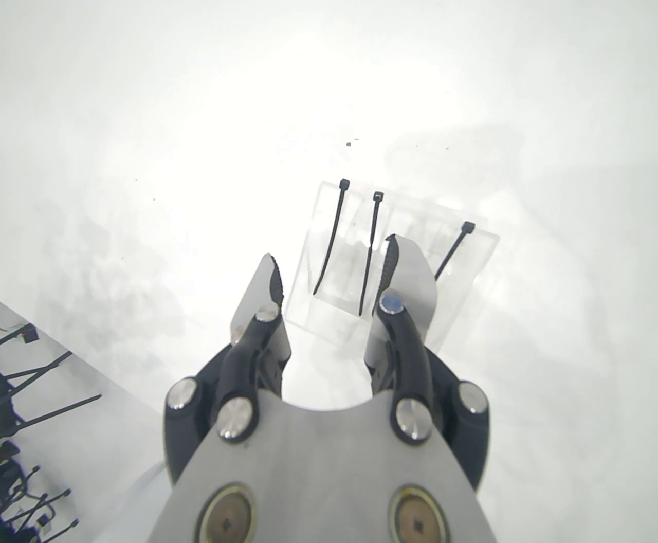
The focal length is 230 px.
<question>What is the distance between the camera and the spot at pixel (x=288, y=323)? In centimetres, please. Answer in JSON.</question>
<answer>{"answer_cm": 20.5}</answer>
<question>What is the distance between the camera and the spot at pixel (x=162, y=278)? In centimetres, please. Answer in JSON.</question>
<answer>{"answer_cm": 24.4}</answer>
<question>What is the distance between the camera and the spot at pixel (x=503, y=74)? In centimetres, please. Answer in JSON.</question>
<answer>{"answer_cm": 12.1}</answer>
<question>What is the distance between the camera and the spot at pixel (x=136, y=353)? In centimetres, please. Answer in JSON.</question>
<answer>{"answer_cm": 29.1}</answer>
